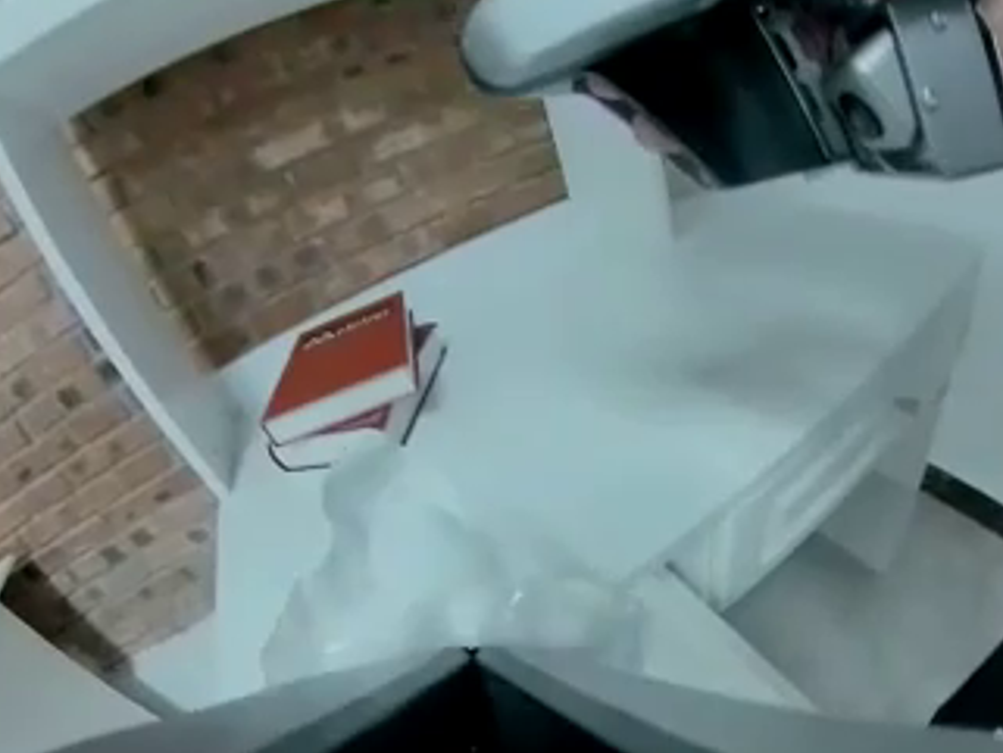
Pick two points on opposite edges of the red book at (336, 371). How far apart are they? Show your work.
Actual size ≈ 16.1 cm
Edges: (271, 399), (412, 339)
Size in the image = sqrt((412 - 271)^2 + (399 - 339)^2) = 153 px
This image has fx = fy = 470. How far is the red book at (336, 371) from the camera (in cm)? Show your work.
Distance from the camera = focal length * actual size / size in the image = 470 * 16.1 / 153 = 49.5 cm
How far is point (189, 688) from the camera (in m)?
0.810
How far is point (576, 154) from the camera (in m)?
0.692
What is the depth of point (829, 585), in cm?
45.0
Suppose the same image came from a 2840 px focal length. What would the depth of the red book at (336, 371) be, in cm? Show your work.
Distance from the camera = focal length * actual size / size in the image = 2840 * 16.1 / 153 = 298.8 cm
